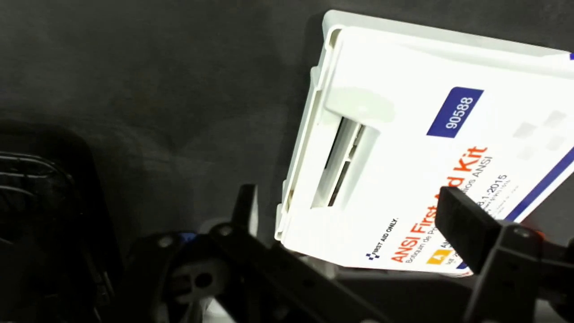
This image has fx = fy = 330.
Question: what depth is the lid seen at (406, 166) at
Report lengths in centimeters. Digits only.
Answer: 24

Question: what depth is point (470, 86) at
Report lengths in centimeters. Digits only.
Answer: 20

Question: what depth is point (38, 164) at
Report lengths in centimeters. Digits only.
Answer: 26

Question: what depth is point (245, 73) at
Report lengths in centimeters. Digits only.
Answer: 27

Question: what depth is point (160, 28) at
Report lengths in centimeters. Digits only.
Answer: 24

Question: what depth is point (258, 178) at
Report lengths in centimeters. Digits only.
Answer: 34

